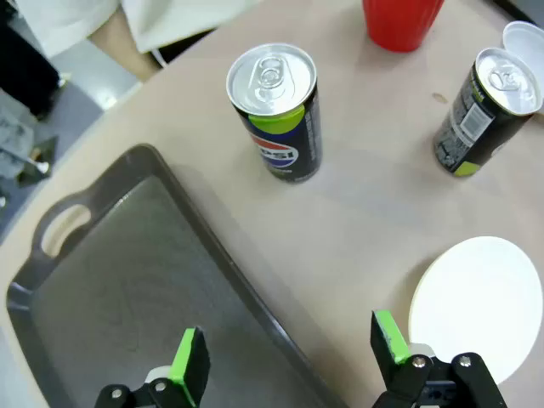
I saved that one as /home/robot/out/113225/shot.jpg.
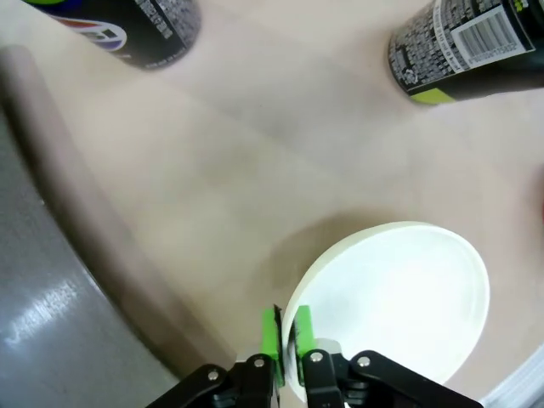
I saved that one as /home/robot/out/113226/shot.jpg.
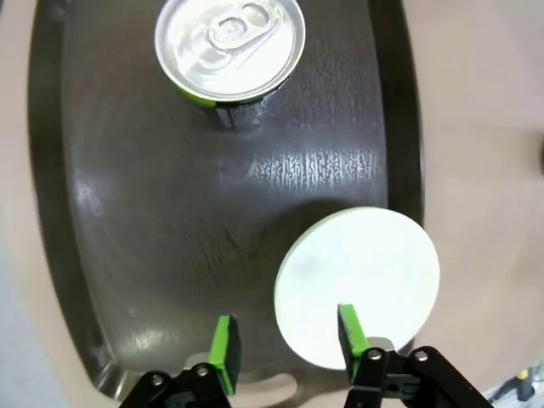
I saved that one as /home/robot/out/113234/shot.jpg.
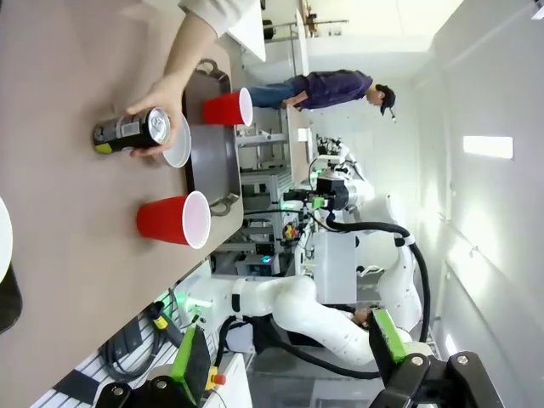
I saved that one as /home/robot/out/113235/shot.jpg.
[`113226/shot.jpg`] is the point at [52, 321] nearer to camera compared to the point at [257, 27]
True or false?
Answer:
False
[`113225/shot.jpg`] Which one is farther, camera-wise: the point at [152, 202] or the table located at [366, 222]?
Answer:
The point at [152, 202]
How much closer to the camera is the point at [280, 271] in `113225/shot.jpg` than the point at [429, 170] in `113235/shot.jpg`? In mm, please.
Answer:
3667 mm
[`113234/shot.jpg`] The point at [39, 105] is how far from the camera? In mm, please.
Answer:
Approximately 183 mm
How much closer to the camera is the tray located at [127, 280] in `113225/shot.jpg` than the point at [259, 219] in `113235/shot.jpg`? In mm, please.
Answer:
2176 mm
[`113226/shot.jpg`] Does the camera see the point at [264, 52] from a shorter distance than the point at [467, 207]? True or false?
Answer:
True
